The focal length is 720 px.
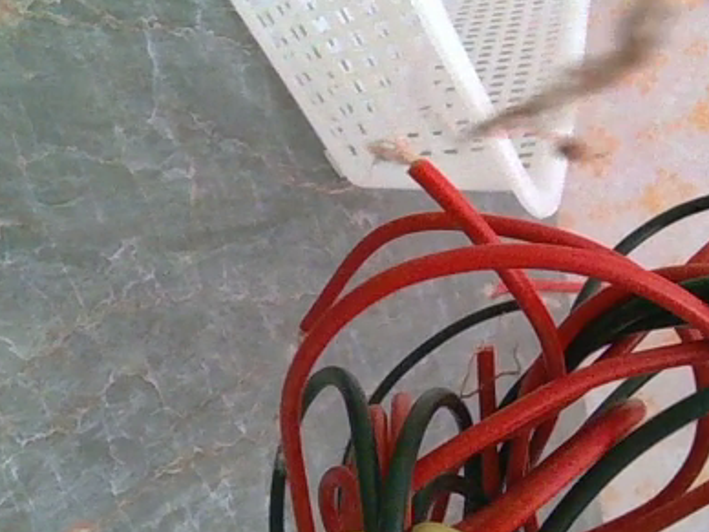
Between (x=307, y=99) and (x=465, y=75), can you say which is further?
(x=307, y=99)

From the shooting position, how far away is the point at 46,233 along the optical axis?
0.23 metres

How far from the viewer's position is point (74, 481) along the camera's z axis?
22.2 cm

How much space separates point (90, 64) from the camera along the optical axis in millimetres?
266

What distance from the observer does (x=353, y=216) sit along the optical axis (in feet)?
1.28

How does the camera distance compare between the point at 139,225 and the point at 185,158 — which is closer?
the point at 139,225

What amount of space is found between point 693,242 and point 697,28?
0.22m

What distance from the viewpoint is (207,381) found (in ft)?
0.91

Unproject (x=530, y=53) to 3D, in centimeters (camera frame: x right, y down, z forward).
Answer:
(11.2, -13.4, 45.5)

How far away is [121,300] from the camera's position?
9.96 inches

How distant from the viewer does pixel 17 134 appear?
23.4 cm

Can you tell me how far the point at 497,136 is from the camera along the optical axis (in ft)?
0.97

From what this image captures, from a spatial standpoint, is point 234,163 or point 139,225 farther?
point 234,163

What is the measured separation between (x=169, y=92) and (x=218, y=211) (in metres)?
0.05

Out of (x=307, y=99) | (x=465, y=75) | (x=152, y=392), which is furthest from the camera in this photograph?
(x=307, y=99)

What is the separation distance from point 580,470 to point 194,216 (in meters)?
0.22

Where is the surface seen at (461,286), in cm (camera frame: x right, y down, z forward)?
(7.3, 1.4, 48.6)

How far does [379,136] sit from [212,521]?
18.3 cm

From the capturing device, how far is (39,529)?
209 mm

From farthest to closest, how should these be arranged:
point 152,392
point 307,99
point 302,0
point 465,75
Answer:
point 307,99
point 302,0
point 465,75
point 152,392

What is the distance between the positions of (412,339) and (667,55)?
500 mm

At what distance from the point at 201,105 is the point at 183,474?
5.97 inches

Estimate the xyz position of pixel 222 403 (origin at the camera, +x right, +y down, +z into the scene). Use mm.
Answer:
(-51, 54, 281)
